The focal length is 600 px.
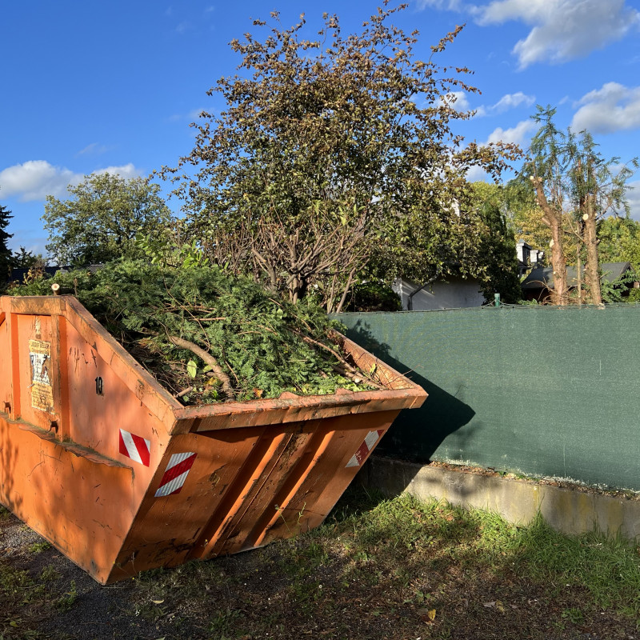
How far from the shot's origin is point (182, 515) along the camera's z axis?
12.1 feet

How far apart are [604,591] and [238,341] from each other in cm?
280

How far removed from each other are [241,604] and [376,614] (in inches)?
32.8

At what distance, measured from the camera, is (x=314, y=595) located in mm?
3834

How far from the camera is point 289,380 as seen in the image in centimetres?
384

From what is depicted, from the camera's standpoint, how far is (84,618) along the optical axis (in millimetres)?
3535

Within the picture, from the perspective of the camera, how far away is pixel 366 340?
20.9 ft

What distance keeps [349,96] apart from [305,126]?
120 cm

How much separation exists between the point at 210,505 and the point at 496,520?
242cm

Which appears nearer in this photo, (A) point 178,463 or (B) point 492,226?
(A) point 178,463

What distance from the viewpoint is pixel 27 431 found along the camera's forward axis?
4566 mm

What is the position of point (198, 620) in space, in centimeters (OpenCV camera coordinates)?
(-72, 176, 354)

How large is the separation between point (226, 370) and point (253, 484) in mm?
750

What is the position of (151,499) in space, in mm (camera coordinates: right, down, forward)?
(-955, 1019, 3422)

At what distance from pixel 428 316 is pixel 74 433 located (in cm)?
331

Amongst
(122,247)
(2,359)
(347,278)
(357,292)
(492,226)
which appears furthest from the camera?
(122,247)

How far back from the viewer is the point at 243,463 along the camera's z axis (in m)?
3.65

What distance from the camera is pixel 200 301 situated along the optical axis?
4438mm

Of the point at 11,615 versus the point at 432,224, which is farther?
the point at 432,224

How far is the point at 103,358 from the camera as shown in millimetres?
3631

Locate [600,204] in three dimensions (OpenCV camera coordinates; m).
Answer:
(4.50, -1.85, 9.67)

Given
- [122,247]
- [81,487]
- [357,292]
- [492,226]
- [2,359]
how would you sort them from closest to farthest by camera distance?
[81,487] < [2,359] < [357,292] < [492,226] < [122,247]

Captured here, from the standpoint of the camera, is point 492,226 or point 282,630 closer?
point 282,630
